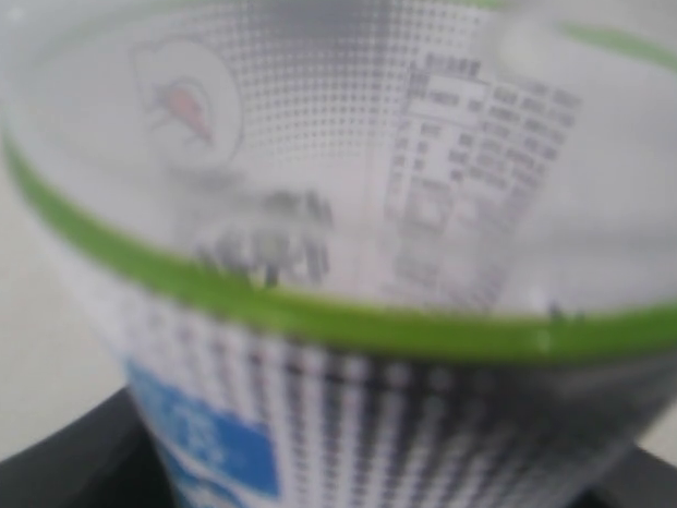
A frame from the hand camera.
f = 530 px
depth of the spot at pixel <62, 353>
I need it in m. It's about 0.220 m away.
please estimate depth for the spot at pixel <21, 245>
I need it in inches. I'd estimate 10.7 in.
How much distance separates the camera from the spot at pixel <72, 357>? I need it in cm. Depth: 21.8 cm.
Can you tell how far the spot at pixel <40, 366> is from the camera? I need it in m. Roughly 0.216 m.
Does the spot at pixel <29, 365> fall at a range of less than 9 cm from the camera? No
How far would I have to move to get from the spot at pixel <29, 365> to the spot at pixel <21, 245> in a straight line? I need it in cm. I'd say 8.1 cm.
